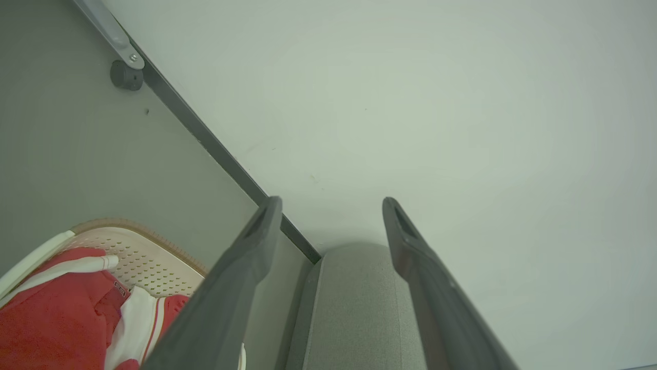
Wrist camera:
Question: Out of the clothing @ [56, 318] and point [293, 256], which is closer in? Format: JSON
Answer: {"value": "clothing @ [56, 318]"}

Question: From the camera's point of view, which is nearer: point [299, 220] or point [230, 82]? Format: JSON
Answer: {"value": "point [230, 82]"}

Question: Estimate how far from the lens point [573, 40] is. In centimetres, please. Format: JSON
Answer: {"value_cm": 43.7}

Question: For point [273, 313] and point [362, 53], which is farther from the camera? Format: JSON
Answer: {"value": "point [273, 313]"}

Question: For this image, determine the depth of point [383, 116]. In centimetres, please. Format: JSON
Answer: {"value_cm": 57.2}

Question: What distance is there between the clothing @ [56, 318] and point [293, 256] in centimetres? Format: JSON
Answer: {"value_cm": 60.5}

